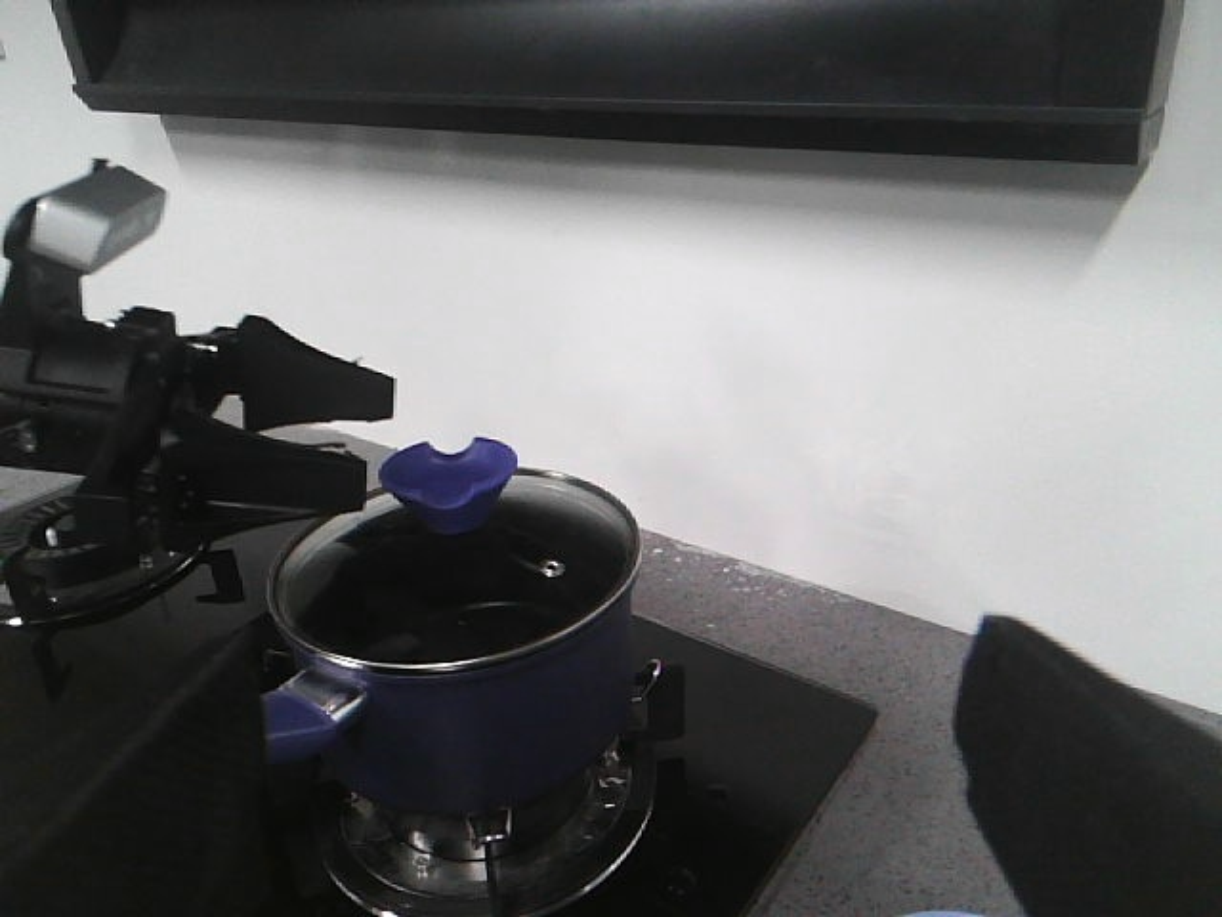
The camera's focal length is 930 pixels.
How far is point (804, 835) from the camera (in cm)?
46.1
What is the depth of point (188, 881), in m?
0.09
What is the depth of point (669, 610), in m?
0.63
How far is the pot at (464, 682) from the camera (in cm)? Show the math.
True span: about 14.7 cm
Edge pixels: (282, 633), (629, 646)
Span in the image = sqrt((629 - 282)^2 + (646 - 633)^2) = 347 px
Depth = focal length * true span / span in the image = 930 * 14.7 / 347 = 39.4 cm
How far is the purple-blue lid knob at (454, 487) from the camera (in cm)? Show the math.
True span: about 4.9 cm
Edge pixels: (392, 493), (506, 482)
Span in the image = sqrt((506 - 392)^2 + (493 - 482)^2) = 115 px
Depth = focal length * true span / span in the image = 930 * 4.9 / 115 = 39.6 cm
